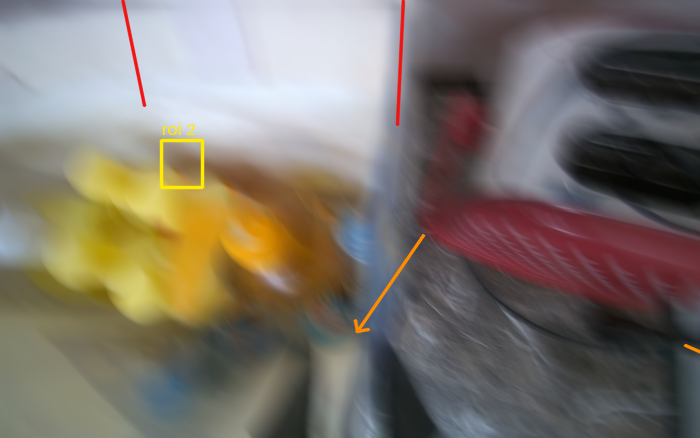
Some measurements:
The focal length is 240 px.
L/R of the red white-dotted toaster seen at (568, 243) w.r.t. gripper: right
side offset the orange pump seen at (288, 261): 0.05m to the left
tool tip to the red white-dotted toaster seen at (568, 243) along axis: 0.09m
